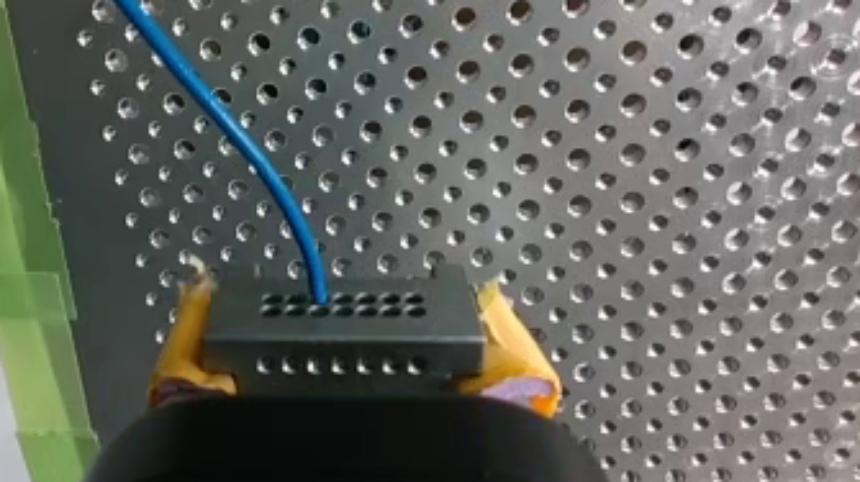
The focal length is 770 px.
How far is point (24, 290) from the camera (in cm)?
36.5
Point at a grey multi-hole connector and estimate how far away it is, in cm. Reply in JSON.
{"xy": [394, 339], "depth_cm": 11.0}
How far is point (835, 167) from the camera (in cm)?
29.7
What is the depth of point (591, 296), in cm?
33.0
